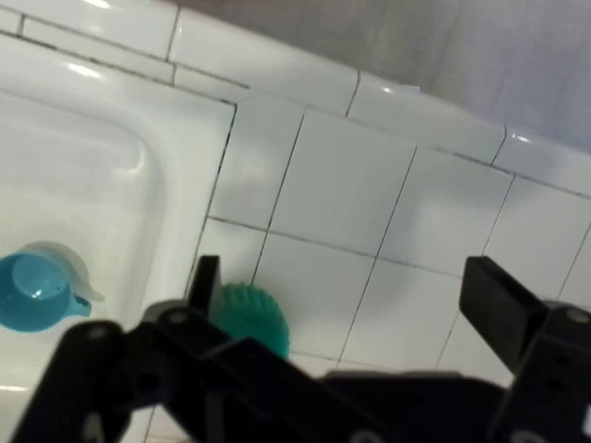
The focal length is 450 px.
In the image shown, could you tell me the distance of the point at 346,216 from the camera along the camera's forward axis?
414mm

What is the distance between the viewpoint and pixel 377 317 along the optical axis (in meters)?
0.451

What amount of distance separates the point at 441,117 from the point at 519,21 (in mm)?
1164

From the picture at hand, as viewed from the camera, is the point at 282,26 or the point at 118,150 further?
the point at 282,26

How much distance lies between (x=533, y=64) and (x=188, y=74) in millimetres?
1351

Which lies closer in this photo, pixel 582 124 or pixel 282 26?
pixel 282 26

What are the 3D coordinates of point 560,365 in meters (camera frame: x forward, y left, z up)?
(0.095, -0.052, -0.029)

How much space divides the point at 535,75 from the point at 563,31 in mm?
140

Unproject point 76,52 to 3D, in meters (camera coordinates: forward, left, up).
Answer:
(0.322, 0.161, 0.125)

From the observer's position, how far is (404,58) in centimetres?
131.0

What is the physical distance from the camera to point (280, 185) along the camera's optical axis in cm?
39.0

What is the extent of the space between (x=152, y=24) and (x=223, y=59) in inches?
2.25

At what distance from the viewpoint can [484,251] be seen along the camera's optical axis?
46.5cm

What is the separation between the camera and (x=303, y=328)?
1.422ft

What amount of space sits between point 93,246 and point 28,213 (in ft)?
0.275

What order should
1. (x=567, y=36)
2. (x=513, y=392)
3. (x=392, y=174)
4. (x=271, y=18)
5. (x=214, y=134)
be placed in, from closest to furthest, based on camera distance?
(x=513, y=392), (x=214, y=134), (x=392, y=174), (x=271, y=18), (x=567, y=36)

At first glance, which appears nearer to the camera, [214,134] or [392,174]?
[214,134]

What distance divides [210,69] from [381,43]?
1.051 metres

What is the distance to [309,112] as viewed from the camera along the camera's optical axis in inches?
14.95

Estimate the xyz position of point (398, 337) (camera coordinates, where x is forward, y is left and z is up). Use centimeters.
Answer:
(46.4, -10.2, -11.7)

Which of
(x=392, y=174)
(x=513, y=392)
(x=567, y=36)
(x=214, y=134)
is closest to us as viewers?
(x=513, y=392)

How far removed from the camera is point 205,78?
350 mm

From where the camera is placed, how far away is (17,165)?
0.499 metres
